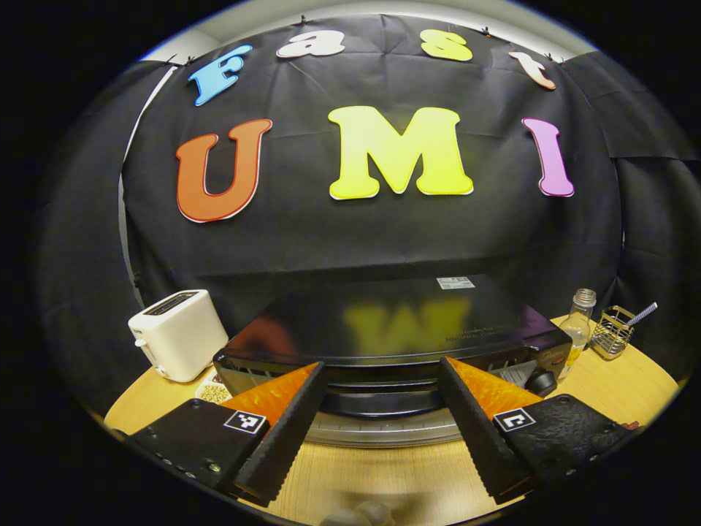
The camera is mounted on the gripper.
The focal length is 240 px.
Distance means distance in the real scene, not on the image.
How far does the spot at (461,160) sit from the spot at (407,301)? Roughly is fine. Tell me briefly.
About 433 mm.
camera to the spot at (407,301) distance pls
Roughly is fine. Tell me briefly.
Somewhere near 243 mm.
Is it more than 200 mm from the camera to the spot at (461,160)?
yes
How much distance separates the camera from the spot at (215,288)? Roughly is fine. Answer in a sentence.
I'd say 517 mm.
